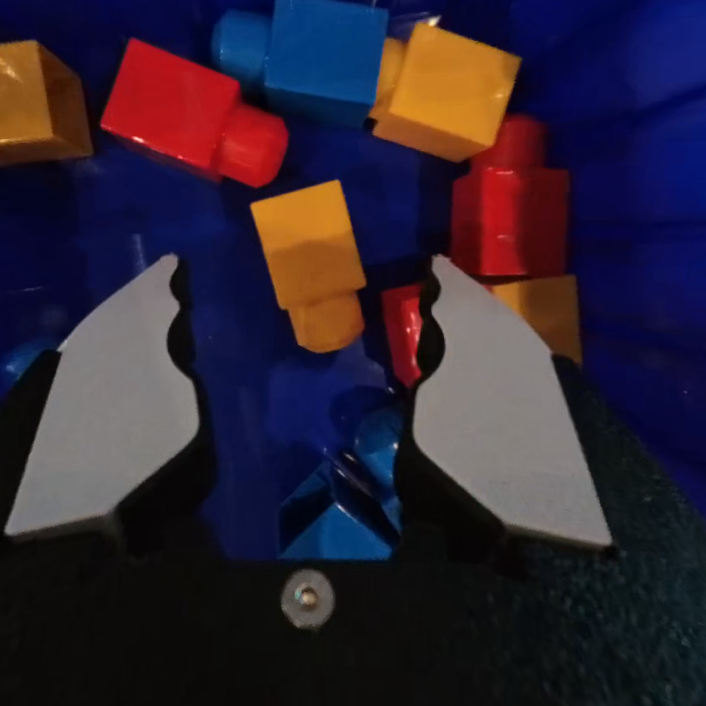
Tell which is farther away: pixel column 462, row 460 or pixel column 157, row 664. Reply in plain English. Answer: Pixel column 462, row 460 is farther.
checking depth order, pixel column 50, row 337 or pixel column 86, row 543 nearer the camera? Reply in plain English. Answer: It looks like pixel column 86, row 543 is nearer.
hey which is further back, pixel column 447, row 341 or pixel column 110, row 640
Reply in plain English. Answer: Pixel column 447, row 341, it's more distant.
